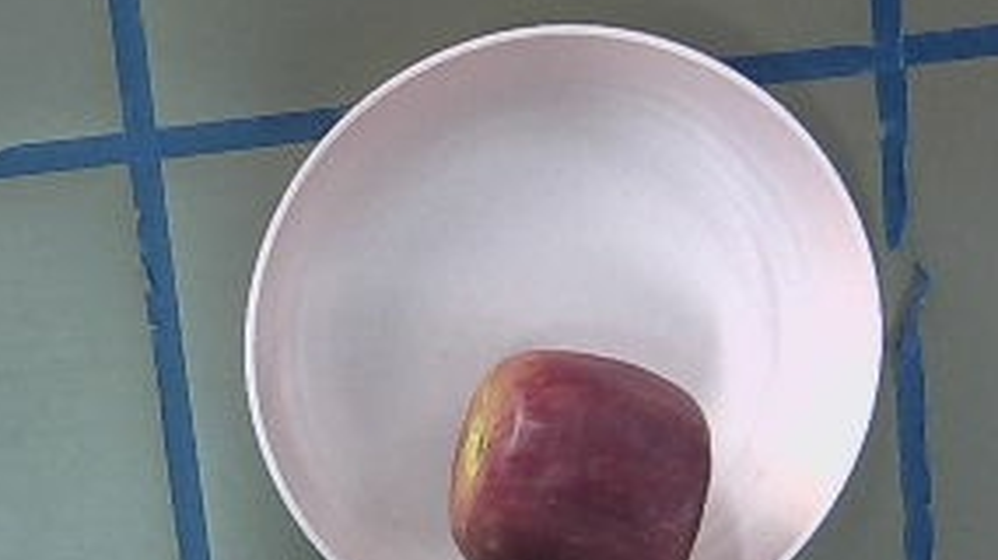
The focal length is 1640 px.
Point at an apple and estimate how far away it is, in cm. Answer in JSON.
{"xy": [586, 477], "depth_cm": 45.3}
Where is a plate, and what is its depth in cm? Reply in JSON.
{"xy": [593, 190], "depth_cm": 51.4}
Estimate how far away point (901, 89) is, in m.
0.519
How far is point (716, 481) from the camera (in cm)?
52.8
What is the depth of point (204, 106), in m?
0.513
